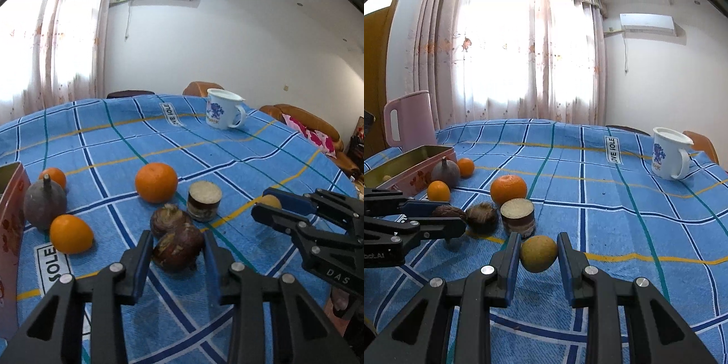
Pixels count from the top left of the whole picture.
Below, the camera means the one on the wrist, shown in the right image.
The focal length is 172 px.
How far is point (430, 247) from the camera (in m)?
0.151
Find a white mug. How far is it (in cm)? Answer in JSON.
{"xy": [668, 154], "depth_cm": 26.7}
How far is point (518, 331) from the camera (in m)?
0.091
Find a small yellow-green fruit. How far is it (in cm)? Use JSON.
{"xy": [538, 253], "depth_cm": 10.4}
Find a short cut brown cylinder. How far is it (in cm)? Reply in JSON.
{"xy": [518, 217], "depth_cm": 16.0}
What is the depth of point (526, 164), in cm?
34.1
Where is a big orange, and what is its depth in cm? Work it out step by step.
Location: (509, 189)
Edge pixels: (490, 195), (525, 182)
Size in the image = sqrt((525 - 490)**2 + (195 - 182)**2) = 37 px
Real size ~ 4.7 cm
Distance from the camera = focal length * real size / size in the image = 172 * 4.7 / 37 = 21.8 cm
